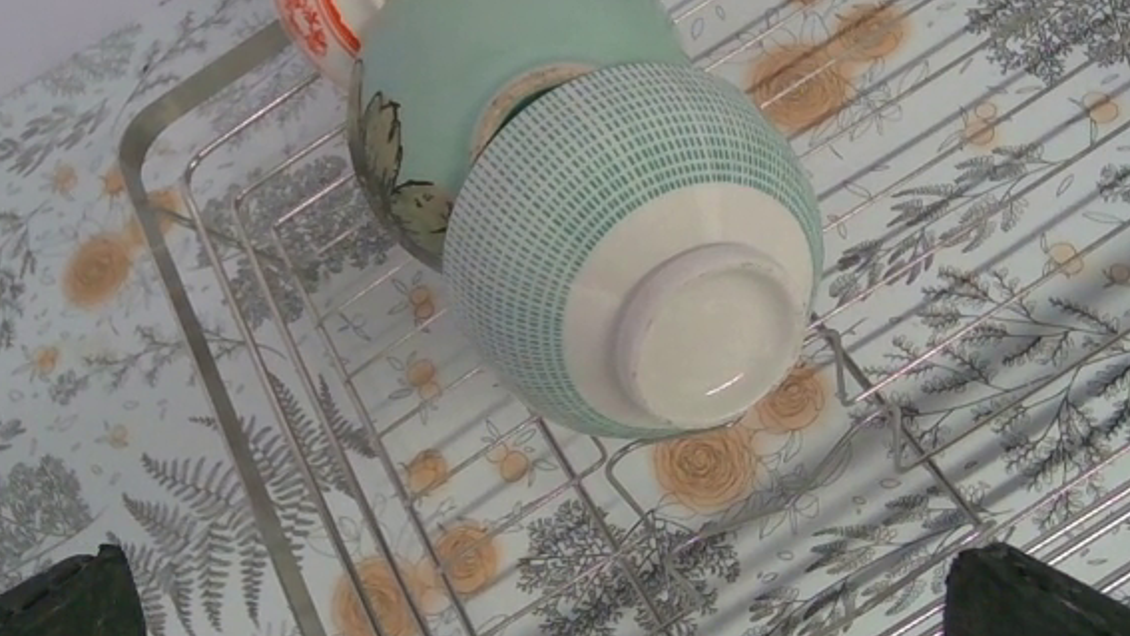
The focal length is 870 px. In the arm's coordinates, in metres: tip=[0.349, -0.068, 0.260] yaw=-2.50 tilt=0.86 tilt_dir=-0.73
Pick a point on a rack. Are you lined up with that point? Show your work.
Rack: pixel (736, 601)
Going straight down, the gripper lands at: (696, 633)
Error right in the image: about 0.015 m
Error up in the image: about 0.011 m
Image right, in the arm's axes = (cos(yaw), sin(yaw)) = (cos(-2.50), sin(-2.50)) = (-0.801, -0.598)
Image up, in the arm's axes = (-sin(yaw), cos(yaw)) = (0.598, -0.801)
Move = error right * image right + error up * image up = 0.015 * (-0.801, -0.598) + 0.011 * (0.598, -0.801) = (-0.005, -0.018) m
Target = tip + move = (0.349, -0.068) + (-0.005, -0.018) = (0.344, -0.086) m
Length of the move = sqrt((-0.005)^2 + (-0.018)^2) = 0.019 m
Lined up (within 0.02 m)? 0.019 < 0.02, so yes
